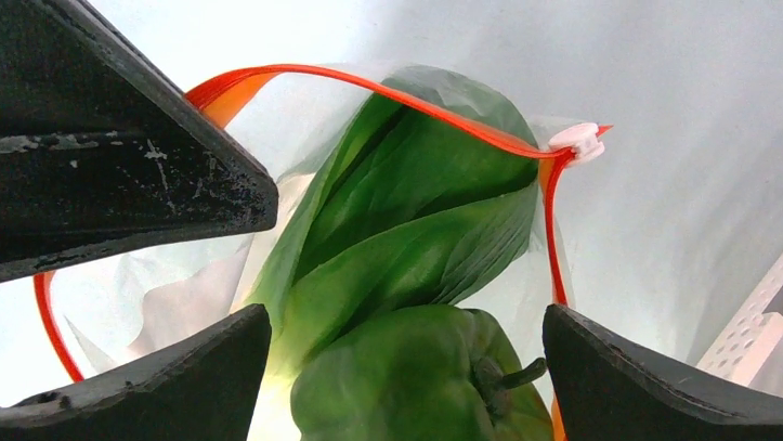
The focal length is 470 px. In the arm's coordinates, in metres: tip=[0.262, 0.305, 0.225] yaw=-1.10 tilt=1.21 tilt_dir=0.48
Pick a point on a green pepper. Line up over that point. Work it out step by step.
Green pepper: at (421, 417)
Going straight down, the gripper lands at: (406, 315)
Offset right in the image ≈ 0.004 m
Offset up in the image ≈ -0.031 m
Image right, in the arm's axes = (cos(yaw), sin(yaw)) = (cos(-1.10), sin(-1.10)) = (0.454, -0.891)
Image up, in the arm's axes = (-sin(yaw), cos(yaw)) = (0.891, 0.454)
Move = offset right × image right + offset up × image up = 0.004 × (0.454, -0.891) + (-0.031) × (0.891, 0.454) = (-0.026, -0.018) m
New position = tip + move = (0.262, 0.305) + (-0.026, -0.018) = (0.236, 0.287) m
Distance to move = √((-0.026)² + (-0.018)²) = 0.032 m
Lined up before moving (within 0.02 m)? 0.032 ≥ 0.02, so no
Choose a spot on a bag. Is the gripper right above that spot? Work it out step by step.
Bag: at (162, 289)
Going straight down, the gripper lands at: (406, 315)
Offset right in the image ≈ -0.193 m
Offset up in the image ≈ 0.062 m
Image right, in the arm's axes = (cos(yaw), sin(yaw)) = (cos(-1.10), sin(-1.10)) = (0.454, -0.891)
Image up, in the arm's axes = (-sin(yaw), cos(yaw)) = (0.891, 0.454)
Move = offset right × image right + offset up × image up = -0.193 × (0.454, -0.891) + 0.062 × (0.891, 0.454) = (-0.032, 0.200) m
New position = tip + move = (0.262, 0.305) + (-0.032, 0.200) = (0.230, 0.505) m
Distance to move = √((-0.032)² + 0.200²) = 0.203 m
Lined up (within 0.02 m)? 0.203 ≥ 0.02, so no
